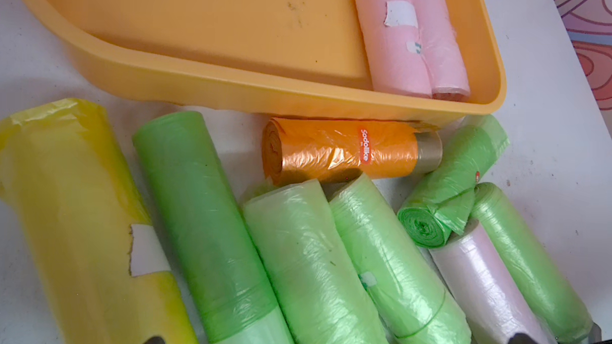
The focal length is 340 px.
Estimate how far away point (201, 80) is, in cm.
18.0
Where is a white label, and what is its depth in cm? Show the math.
Position in the image: (147, 259)
Opposite edges: (150, 225), (150, 273)
Span in the image = 273 - 225 = 48 px
Actual span ≈ 2.2 cm
Distance = focal length · actual span / span in the image = 340 · 2.2 / 48 = 15.6 cm
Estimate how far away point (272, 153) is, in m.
0.23
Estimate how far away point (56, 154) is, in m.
0.15
